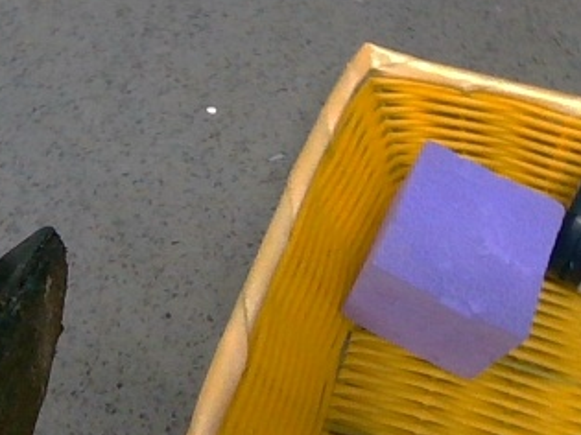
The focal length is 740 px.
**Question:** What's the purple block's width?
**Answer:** Roughly 5.9 cm

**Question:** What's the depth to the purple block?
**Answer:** Roughly 25.2 cm

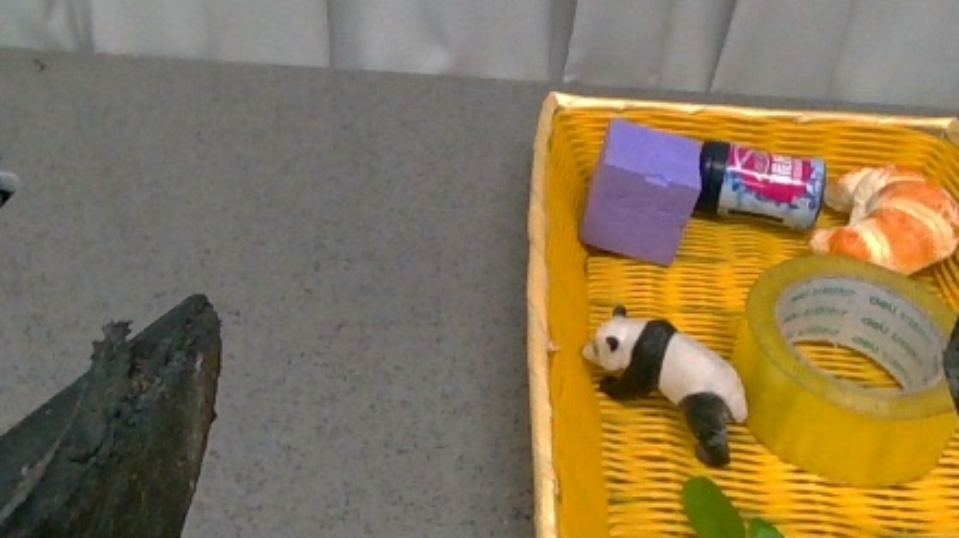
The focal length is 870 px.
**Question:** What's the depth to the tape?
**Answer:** Roughly 39.4 cm

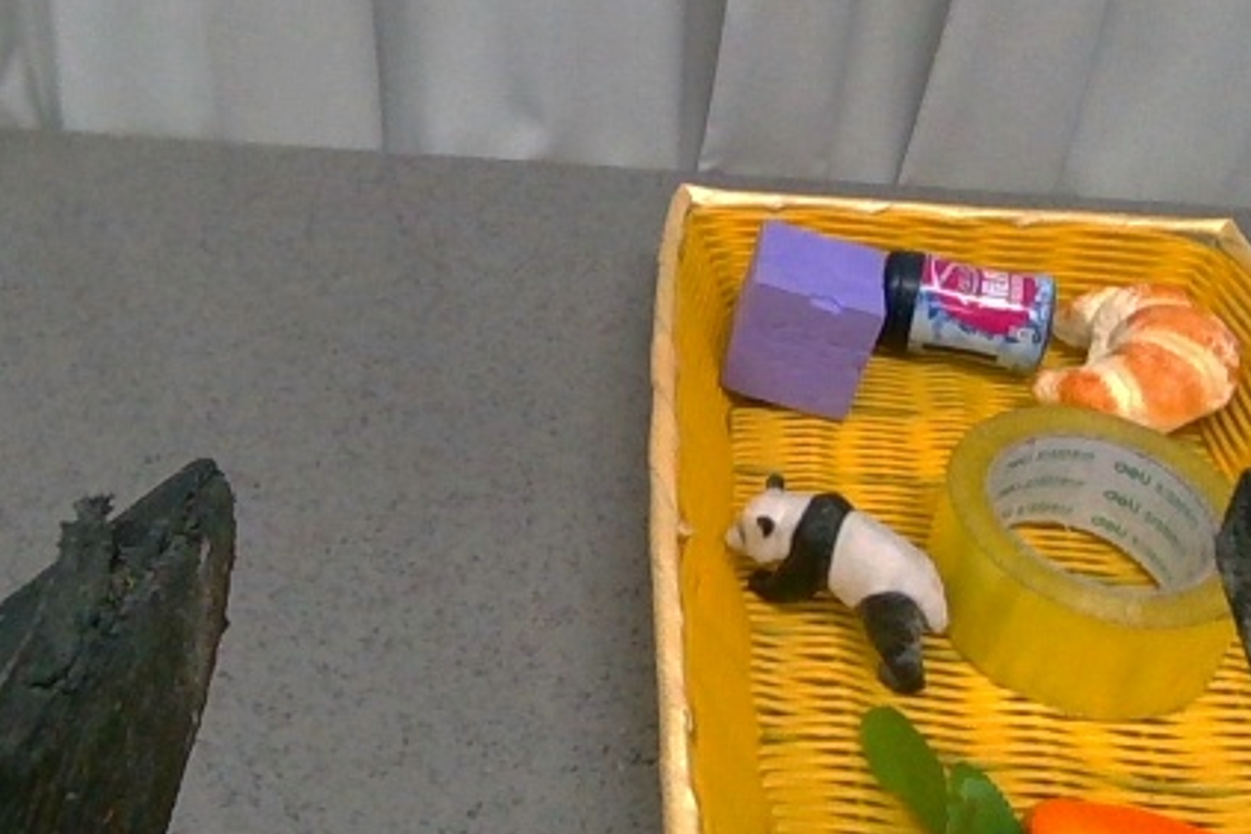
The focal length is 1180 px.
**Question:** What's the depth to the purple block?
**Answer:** Roughly 50.9 cm

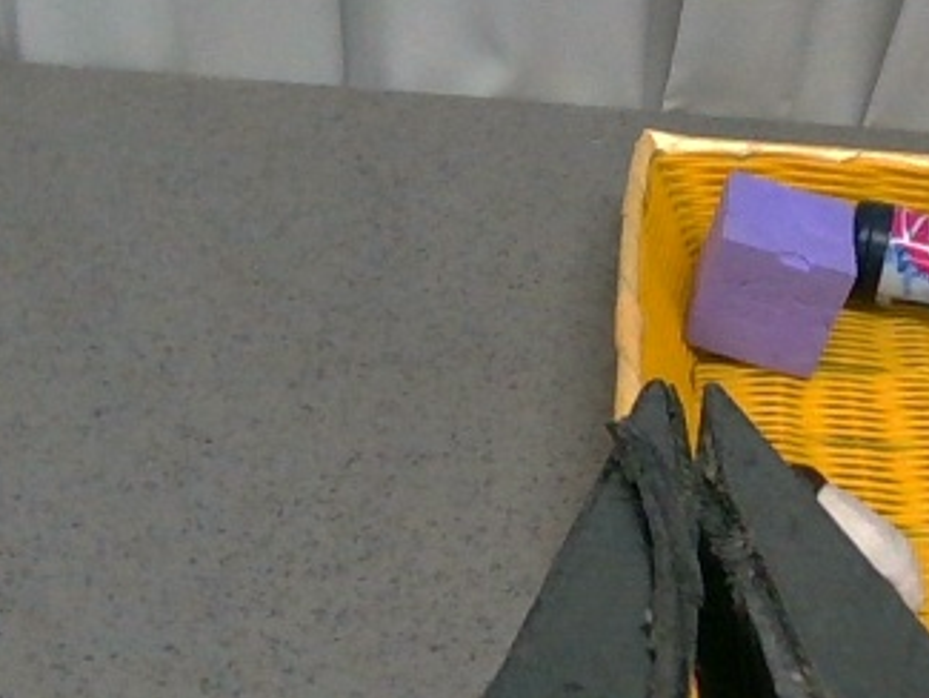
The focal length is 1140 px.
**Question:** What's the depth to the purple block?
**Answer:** Roughly 47.6 cm

